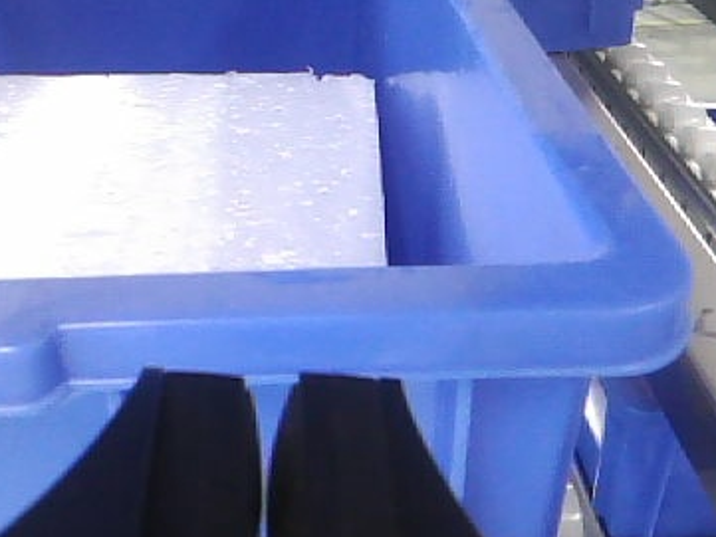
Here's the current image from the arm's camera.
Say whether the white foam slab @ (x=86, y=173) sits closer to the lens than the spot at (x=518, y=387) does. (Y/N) N
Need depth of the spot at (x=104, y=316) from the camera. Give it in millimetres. approximately 155 millimetres
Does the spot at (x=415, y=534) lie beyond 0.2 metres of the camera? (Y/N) N
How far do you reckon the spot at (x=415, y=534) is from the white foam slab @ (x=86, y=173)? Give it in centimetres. approximately 34.2 centimetres
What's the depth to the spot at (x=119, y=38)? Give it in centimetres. approximately 59.2 centimetres
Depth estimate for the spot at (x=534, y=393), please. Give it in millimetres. approximately 193 millimetres
